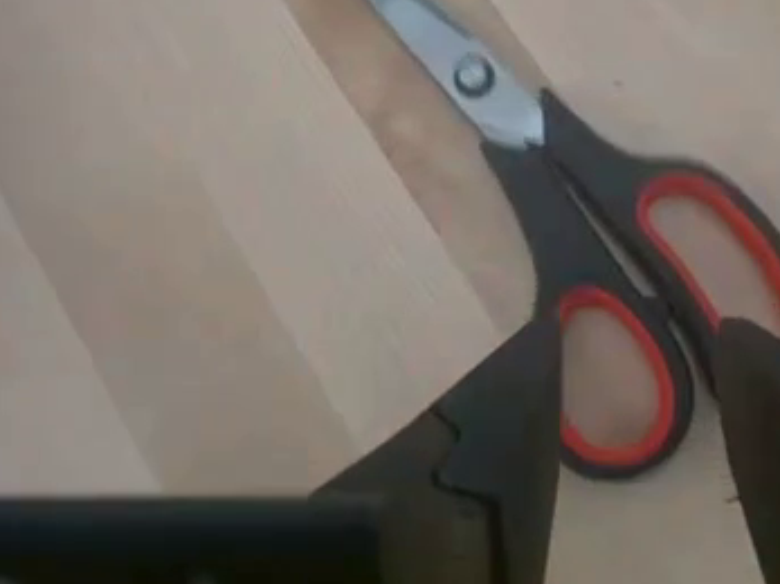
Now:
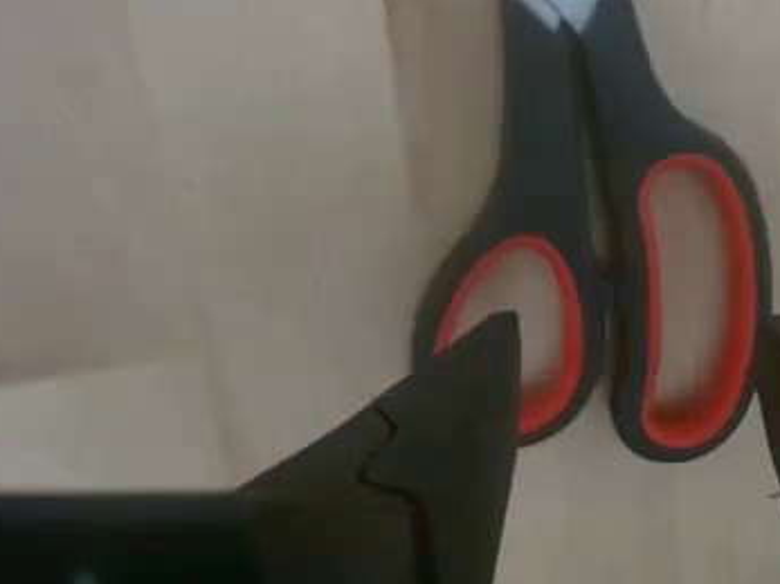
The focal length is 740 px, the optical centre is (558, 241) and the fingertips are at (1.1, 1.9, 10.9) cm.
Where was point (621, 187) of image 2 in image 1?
[629, 230]
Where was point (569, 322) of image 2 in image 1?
[650, 357]
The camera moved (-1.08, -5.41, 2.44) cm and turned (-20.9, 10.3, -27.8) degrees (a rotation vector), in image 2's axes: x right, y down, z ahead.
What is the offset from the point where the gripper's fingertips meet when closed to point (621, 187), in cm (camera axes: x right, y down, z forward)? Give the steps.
Same point in image 1: (629, 230)
Lens distortion: small
Corrected for the turn = (629, 230) rotated by (20.9, -10.3, 27.8) degrees = (565, -38)
Shift in y = -38 - 187 = -225 px
Pixels from centre = -38 - 241 = -279 px
Depth = (focal length * move down - pixels from centre * move ahead) / shift = (740 * (-5.41) - (-279) * 2.44) / (-225) = (-4003.4 - (-680.76)) / (-225) = -3322.64 / (-225) = 14.8 cm
Right of the camera = (x - centre x) * depth / focal length = (621 - 558) * 14.8 / 740 = 1.3 cm
Down from the camera = (y - centre y) * depth / focal length = (187 - 241) * 14.8 / 740 = -1.1 cm
From the fingertips = (right, down, depth) - fingertips = (1.3, -1.1, 14.8) - (1.1, 1.9, 10.9) = (0.2, -3.0, 3.9) cm
Is that point where the fingertips would close? no
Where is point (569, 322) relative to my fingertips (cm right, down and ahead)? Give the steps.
Same point in image 1: (650, 357)
Lens distortion: small
Corrected for the turn = (650, 357) rotated by (20.9, -10.3, 27.8) degrees = (521, 91)
Shift in y = 91 - 322 = -231 px
Pixels from centre = 91 - 241 = -150 px
Depth = (focal length * move down - pixels from centre * move ahead) / shift = (740 * (-5.41) - (-150) * 2.44) / (-231) = (-4003.4 - (-366)) / (-231) = -3637.4 / (-231) = 15.7 cm
Right of the camera = (x - centre x) * depth / focal length = (569 - 558) * 15.7 / 740 = 0.2 cm
Down from the camera = (y - centre y) * depth / focal length = (322 - 241) * 15.7 / 740 = 1.7 cm
From the fingertips = (right, down, depth) - fingertips = (0.2, 1.7, 15.7) - (1.1, 1.9, 10.9) = (-0.9, -0.2, 4.8) cm
Is that point where the fingertips would close? no
